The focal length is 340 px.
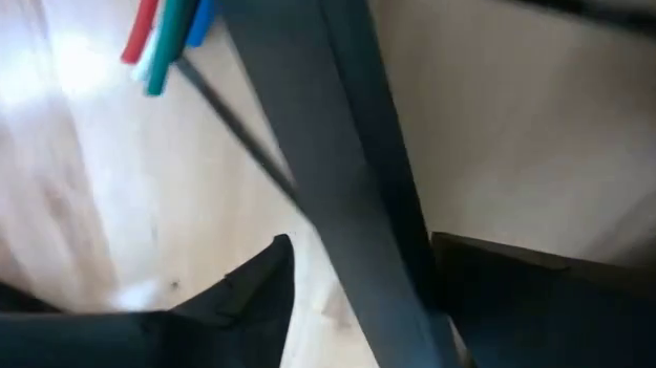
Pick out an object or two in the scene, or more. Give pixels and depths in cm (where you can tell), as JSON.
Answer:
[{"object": "rail", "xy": [340, 196]}, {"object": "thin dark strip", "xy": [240, 133], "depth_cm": 13.3}]

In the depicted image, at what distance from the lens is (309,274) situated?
164 mm

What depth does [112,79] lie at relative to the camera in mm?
139

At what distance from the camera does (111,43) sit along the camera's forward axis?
0.13 meters

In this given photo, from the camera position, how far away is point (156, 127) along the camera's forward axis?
0.15 meters

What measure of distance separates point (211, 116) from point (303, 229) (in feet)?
0.20

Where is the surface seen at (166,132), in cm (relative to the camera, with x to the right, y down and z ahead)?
(-6.9, -2.2, 14.5)

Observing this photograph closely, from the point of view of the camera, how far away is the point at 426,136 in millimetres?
110

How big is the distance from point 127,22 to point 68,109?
0.208ft

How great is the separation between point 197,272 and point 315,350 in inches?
3.25

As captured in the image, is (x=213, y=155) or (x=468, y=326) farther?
(x=213, y=155)

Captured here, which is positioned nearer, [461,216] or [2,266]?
[461,216]

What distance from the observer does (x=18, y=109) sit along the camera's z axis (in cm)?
17.0

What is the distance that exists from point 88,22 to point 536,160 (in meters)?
0.17

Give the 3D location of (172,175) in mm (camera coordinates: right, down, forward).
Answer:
(-72, -4, 158)

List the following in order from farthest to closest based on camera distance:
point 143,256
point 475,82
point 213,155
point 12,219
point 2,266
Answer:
point 2,266
point 12,219
point 143,256
point 213,155
point 475,82

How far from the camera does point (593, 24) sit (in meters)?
0.08

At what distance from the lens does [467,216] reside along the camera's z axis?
0.12m
